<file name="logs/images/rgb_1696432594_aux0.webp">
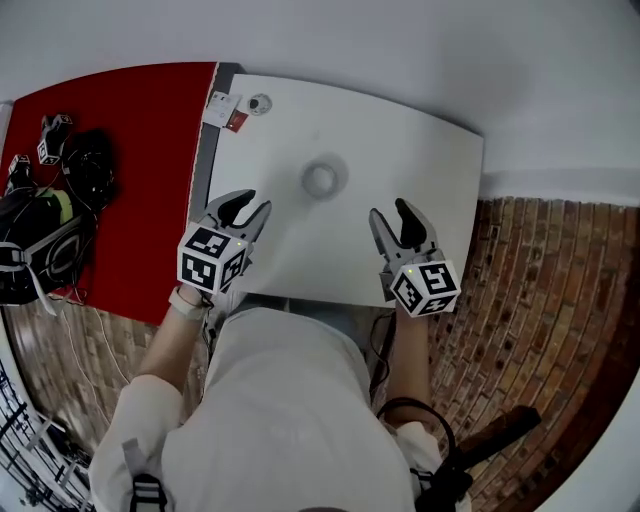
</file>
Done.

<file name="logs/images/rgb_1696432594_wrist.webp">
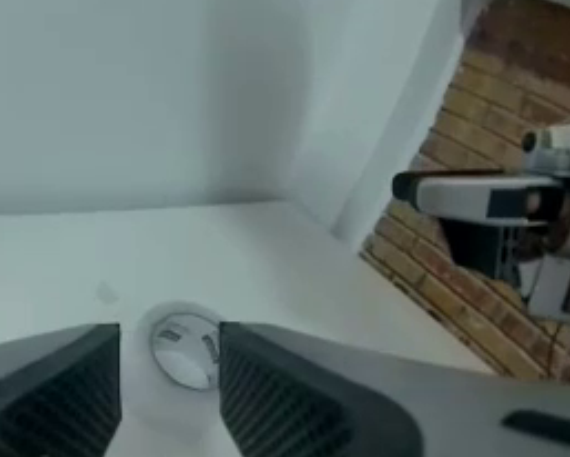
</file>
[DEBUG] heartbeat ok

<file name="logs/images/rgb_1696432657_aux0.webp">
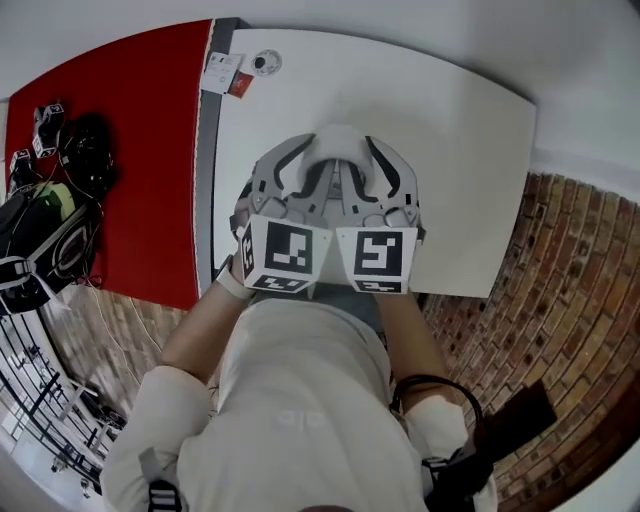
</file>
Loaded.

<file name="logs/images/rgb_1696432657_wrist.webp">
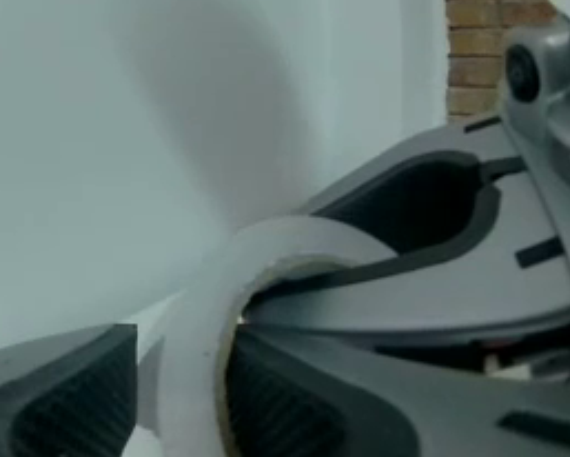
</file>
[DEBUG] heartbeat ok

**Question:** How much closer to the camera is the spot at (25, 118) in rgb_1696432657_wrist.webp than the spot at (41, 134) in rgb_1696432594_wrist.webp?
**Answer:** 0.10 m

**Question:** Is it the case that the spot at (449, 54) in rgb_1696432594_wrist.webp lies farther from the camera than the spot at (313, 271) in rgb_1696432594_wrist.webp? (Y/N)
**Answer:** Y

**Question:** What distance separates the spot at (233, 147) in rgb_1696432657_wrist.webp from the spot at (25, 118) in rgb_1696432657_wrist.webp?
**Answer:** 0.33 m

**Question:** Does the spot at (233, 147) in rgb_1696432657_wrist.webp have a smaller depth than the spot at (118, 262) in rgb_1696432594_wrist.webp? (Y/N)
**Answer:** N

